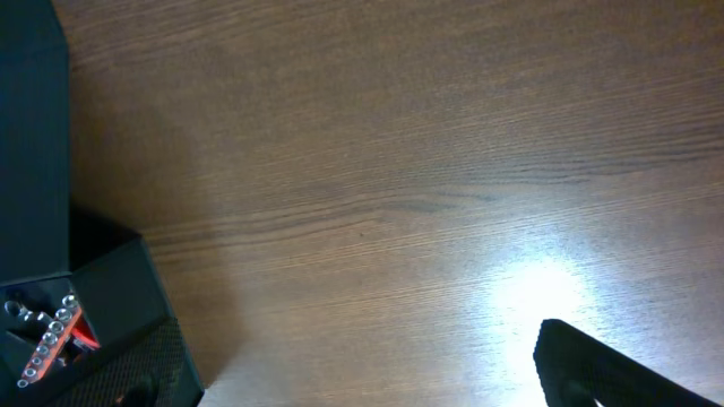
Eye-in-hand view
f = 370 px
[request] What's the left-right and up-down distance between where the gripper is pointing and the lid?
[reply] In the plane perpendicular to the gripper's axis, the tool must move to align with the lid by 259 mm to the left and 61 mm up.
[request] How far off is the lid from whoever took this picture?
[reply] The distance between the lens and the lid is 289 mm.
